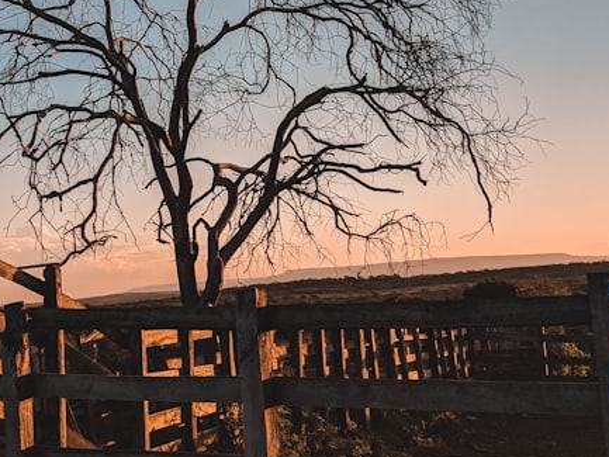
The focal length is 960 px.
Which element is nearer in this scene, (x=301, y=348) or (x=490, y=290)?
(x=301, y=348)

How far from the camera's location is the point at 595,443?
17818 mm

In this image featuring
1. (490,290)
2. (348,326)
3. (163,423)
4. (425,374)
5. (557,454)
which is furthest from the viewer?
(490,290)

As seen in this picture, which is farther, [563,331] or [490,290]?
[490,290]

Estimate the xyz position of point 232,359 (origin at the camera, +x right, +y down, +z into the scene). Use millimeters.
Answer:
(-1193, 2099, 15891)

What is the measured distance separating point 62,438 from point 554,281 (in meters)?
46.6

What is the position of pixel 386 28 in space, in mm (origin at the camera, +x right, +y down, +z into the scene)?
(1253, -3097, 14940)

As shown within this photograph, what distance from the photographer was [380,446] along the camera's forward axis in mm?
16752

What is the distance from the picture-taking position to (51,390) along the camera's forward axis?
734 cm

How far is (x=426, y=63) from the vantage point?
583 inches

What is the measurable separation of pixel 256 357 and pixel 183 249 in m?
8.96

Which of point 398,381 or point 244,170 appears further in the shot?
point 244,170

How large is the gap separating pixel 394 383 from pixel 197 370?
9.63m

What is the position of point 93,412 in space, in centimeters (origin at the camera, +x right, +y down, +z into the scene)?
(-304, 263, 1392)

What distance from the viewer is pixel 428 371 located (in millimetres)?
22935

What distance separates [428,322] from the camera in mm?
6250

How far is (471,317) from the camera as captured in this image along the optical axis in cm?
599

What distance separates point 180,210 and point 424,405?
954 cm

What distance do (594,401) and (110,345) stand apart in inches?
504

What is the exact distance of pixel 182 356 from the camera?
14.3m

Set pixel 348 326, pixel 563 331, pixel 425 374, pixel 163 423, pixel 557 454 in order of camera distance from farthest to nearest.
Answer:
pixel 563 331 > pixel 425 374 > pixel 557 454 > pixel 163 423 > pixel 348 326

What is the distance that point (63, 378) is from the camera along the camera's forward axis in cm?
726

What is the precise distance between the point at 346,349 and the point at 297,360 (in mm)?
3386
